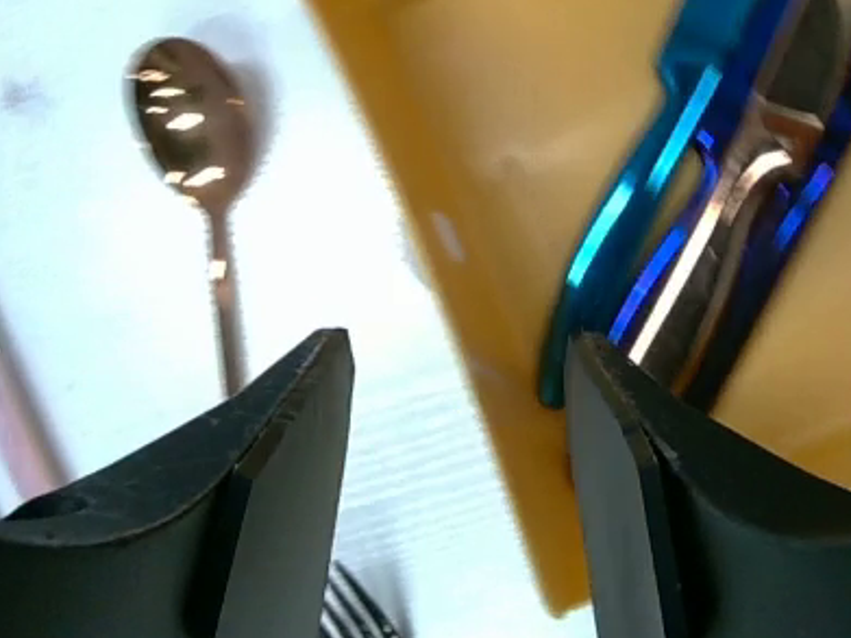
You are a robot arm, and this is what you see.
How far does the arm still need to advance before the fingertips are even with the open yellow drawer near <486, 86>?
12 cm.
